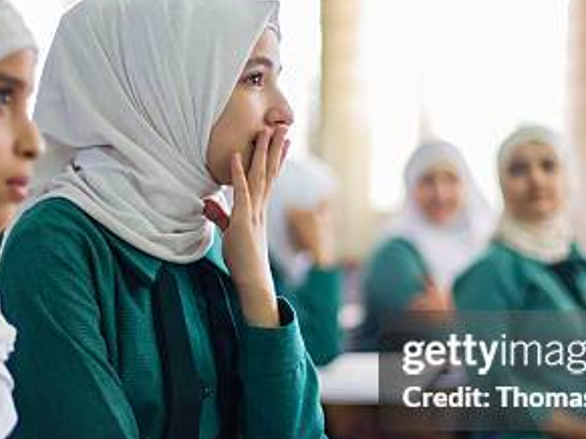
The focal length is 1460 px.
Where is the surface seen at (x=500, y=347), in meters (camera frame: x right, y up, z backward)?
(0.55, -0.34, -3.85)

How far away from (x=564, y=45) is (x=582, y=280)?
1.07 metres

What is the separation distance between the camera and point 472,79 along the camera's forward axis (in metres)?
4.99

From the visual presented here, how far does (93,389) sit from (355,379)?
227cm

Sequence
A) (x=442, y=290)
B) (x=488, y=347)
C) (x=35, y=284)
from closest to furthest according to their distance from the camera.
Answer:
(x=35, y=284)
(x=488, y=347)
(x=442, y=290)

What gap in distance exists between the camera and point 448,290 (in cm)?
474

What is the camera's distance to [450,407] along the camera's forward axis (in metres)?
3.85

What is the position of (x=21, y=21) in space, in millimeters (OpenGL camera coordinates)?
(-258, 188, -1382)

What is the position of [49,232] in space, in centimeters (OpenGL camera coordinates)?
(-28, -2, -168)

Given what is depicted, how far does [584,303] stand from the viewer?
3989 mm

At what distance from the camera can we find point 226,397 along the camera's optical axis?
5.77 feet

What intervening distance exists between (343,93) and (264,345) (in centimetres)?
364

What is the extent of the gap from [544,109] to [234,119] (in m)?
3.14

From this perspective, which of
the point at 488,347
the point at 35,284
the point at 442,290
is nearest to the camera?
the point at 35,284

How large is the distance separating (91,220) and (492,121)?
338 cm

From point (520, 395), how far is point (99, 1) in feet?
6.87

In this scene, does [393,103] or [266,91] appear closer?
[266,91]

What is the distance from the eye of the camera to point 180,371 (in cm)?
170

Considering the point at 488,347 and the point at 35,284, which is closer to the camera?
the point at 35,284

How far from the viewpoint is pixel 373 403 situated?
12.1 feet

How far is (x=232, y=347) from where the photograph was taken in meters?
1.77

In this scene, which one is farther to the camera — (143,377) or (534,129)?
(534,129)

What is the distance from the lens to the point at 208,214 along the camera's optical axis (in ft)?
5.97
